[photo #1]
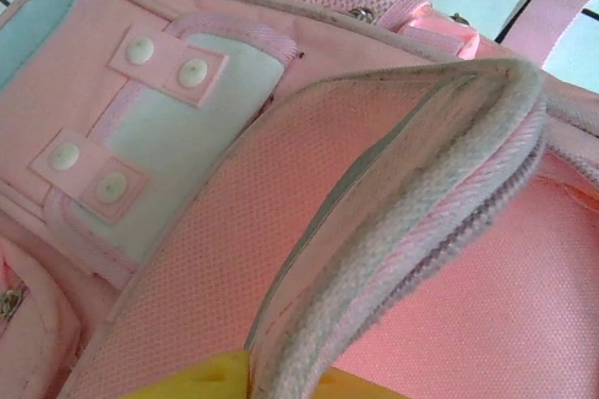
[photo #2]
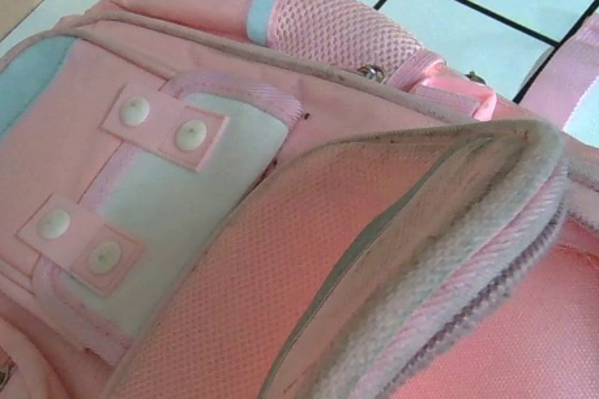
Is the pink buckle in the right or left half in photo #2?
left
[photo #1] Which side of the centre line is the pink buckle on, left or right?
left
